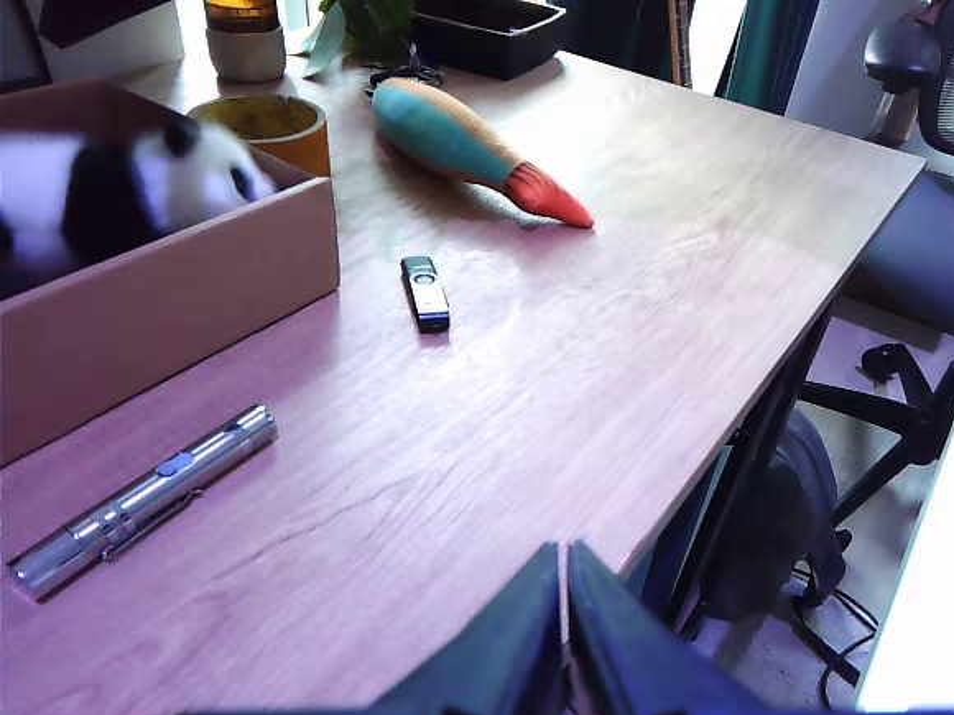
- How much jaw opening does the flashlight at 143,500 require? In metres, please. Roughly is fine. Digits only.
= 0.02
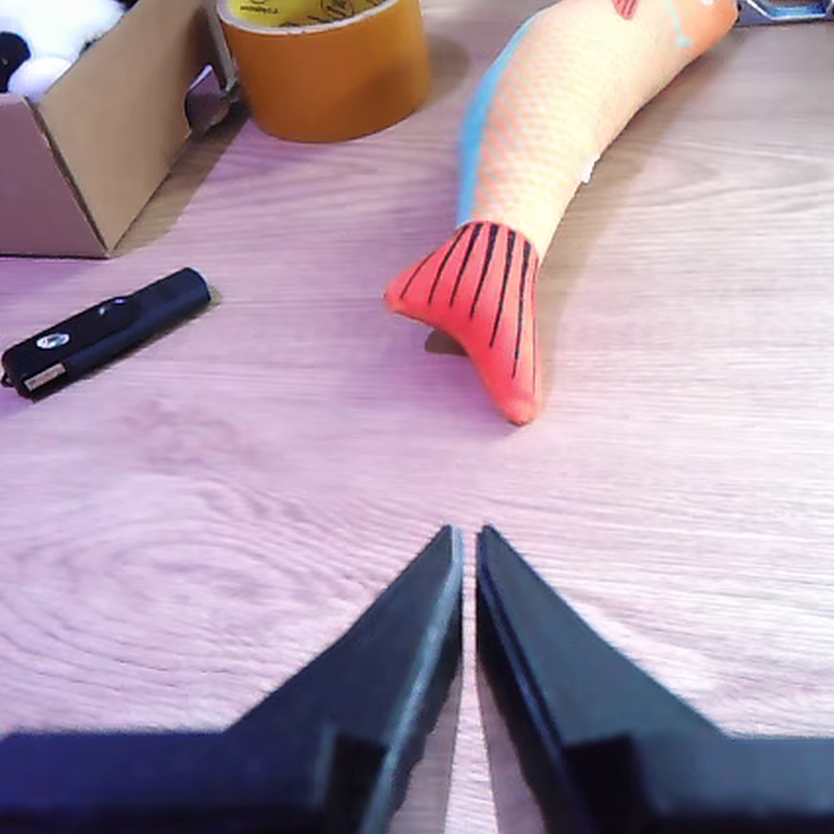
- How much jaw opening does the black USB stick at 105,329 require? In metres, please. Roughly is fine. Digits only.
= 0.02
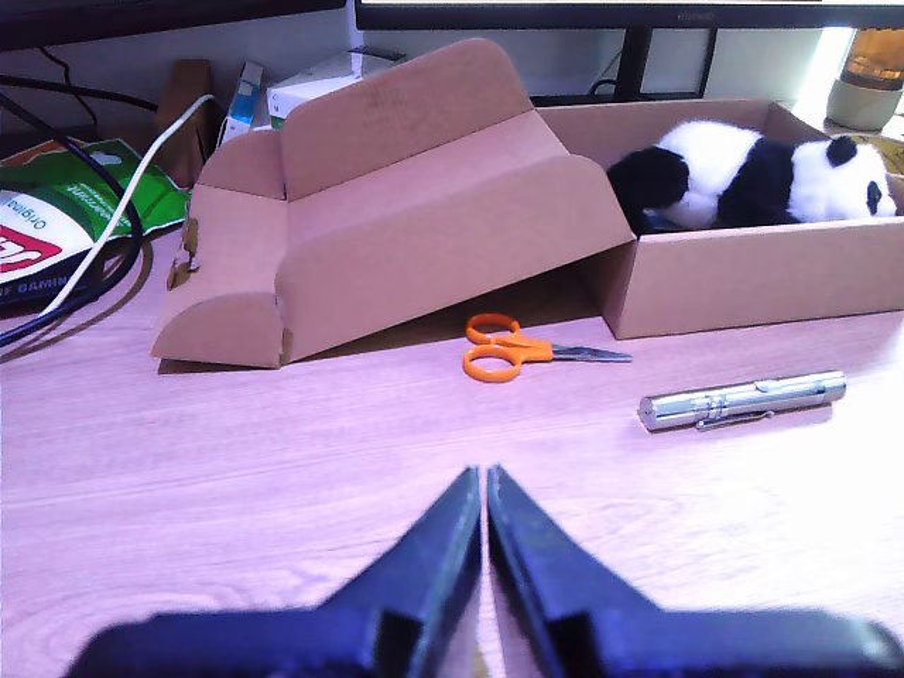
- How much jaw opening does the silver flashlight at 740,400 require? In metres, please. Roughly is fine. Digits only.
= 0.02
